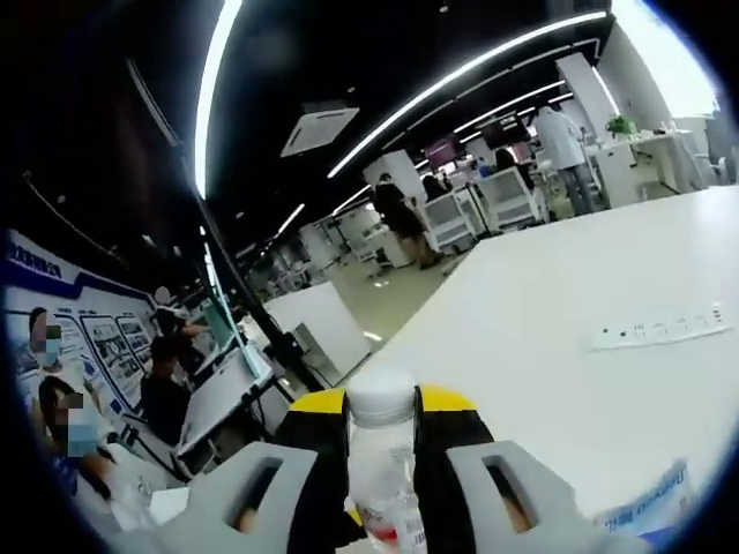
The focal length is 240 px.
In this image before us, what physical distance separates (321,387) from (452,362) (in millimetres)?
340

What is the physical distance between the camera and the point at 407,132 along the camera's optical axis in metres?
4.643

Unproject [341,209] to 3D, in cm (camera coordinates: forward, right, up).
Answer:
(522.7, -83.6, 164.1)

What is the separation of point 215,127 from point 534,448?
3.105 m

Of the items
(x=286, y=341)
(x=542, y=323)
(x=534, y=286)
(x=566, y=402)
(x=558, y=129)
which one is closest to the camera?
(x=566, y=402)

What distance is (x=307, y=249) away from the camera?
5.041 metres

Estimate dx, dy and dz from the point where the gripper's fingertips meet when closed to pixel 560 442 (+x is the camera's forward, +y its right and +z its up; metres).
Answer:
(0.036, 0.183, -0.115)

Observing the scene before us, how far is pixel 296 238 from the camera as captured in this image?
16.055 feet

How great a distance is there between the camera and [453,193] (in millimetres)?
2384

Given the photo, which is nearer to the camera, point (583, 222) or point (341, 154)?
point (583, 222)

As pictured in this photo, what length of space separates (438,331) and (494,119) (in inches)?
123.13

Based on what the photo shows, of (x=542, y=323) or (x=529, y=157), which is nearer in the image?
(x=542, y=323)

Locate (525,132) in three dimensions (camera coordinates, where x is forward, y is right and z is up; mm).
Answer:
(2156, 1788, 1842)

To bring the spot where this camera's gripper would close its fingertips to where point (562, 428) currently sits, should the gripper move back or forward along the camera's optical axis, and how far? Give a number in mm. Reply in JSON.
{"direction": "forward", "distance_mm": 49}

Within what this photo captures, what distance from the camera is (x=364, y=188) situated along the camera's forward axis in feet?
17.221

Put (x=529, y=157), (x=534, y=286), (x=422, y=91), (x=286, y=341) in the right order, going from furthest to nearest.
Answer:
(x=422, y=91) → (x=529, y=157) → (x=286, y=341) → (x=534, y=286)

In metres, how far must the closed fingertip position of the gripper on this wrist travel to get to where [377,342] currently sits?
2.262

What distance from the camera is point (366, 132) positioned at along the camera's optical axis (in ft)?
12.939

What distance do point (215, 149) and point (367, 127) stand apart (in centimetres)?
278.2

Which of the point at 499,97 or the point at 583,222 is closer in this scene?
the point at 583,222

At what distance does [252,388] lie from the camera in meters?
0.339

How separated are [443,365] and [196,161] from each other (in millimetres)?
2601

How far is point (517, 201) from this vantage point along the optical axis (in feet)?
6.272

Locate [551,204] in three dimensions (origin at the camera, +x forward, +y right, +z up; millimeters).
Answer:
(2338, 2106, 960)

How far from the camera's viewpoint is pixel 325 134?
2.954m

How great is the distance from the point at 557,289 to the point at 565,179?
2214 mm

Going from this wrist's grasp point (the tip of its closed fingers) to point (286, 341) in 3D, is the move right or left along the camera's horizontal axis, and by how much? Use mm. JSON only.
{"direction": "left", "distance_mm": 222}
